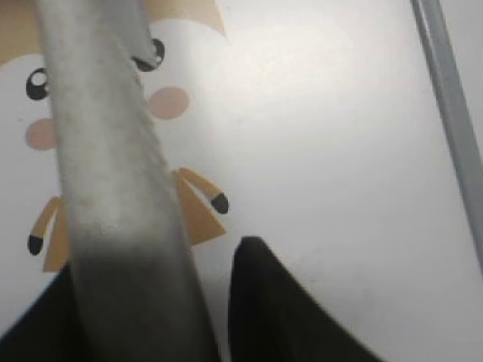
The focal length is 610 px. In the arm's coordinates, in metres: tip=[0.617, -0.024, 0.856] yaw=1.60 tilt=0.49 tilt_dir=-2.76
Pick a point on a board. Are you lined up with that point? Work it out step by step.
Board: pixel (335, 75)
Where the gripper would land: (170, 289)
Error right in the image ≈ 0.042 m
Error up in the image ≈ 0.056 m
Image right, in the arm's axes = (cos(yaw), sin(yaw)) = (cos(1.60), sin(1.60)) = (-0.029, 1.000)
Image up, in the arm's axes = (-sin(yaw), cos(yaw)) = (-1.000, -0.029)
Move = error right × image right + error up × image up = 0.042 × (-0.029, 1.000) + 0.056 × (-1.000, -0.029) = (-0.057, 0.040) m
Target = tip + move = (0.617, -0.024) + (-0.057, 0.040) = (0.560, 0.016) m
Distance to move = √((-0.057)² + 0.040²) = 0.070 m
Lined up (within 0.02 m)? 0.070 ≥ 0.02, so no
